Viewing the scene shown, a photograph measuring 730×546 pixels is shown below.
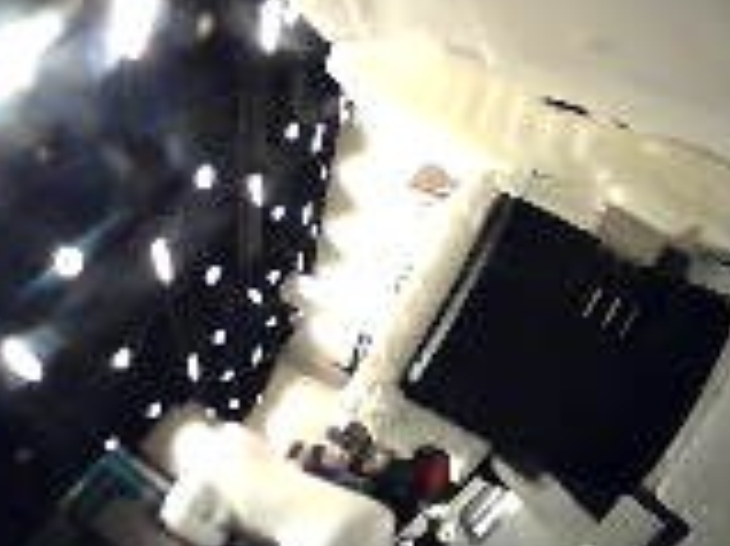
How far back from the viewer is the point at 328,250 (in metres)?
6.784

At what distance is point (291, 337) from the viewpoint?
7330mm

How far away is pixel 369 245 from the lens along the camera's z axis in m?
6.310

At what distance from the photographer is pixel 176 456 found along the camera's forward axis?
4.580 meters
